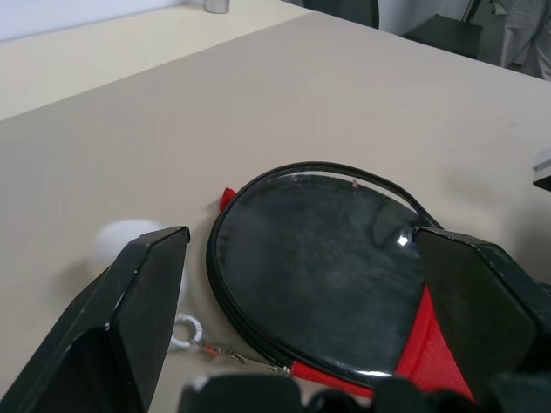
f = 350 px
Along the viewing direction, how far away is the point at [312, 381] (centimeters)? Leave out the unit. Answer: 16.4
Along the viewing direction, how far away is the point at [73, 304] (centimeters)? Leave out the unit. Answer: 6.2
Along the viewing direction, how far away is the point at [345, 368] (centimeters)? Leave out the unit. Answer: 16.8
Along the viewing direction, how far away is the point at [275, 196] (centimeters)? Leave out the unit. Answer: 26.0
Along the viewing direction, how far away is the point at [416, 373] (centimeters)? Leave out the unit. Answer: 17.0
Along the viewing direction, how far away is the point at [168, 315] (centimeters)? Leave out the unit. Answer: 8.4
